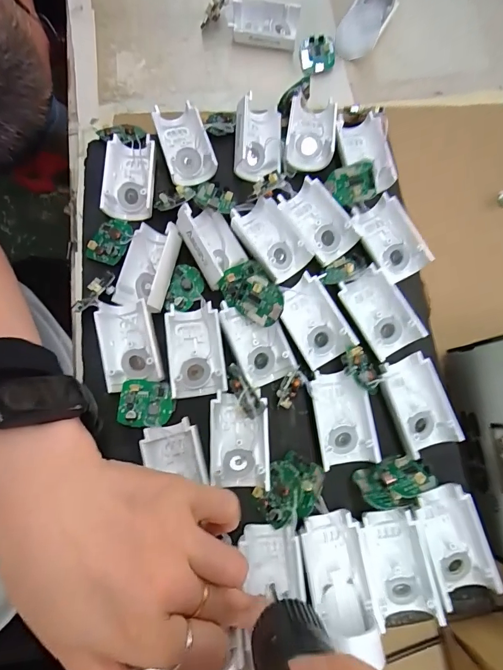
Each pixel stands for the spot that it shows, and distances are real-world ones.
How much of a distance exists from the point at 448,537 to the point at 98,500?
20.6 centimetres

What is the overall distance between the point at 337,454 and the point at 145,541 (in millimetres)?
130

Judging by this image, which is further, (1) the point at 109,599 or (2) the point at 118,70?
(2) the point at 118,70

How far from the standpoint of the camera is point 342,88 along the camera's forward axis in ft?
1.098

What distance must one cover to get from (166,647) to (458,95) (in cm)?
42.7

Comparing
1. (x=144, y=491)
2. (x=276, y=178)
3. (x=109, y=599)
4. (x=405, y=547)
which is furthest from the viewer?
(x=276, y=178)

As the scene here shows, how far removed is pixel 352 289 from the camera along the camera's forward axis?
0.925ft

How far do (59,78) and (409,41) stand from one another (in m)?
0.338

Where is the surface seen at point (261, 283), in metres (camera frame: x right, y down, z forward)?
(0.006, -0.035, 0.264)

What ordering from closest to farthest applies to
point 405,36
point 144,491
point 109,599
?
point 109,599 < point 144,491 < point 405,36

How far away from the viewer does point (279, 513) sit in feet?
0.821

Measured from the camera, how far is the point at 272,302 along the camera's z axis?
260mm

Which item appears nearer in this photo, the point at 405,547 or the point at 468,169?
the point at 405,547

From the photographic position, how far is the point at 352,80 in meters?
0.334

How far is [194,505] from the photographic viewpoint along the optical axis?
20.3 cm

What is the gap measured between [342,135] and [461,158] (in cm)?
9.1

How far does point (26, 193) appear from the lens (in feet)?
3.385

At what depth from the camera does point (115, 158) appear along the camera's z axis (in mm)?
287

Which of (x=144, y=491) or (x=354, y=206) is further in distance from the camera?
(x=354, y=206)

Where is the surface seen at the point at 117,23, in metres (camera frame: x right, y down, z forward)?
(-0.121, -0.282, 0.341)

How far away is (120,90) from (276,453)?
31.4cm

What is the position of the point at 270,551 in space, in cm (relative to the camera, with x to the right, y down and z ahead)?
(1.1, 12.9, 25.8)

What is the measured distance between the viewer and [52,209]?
3.401 feet
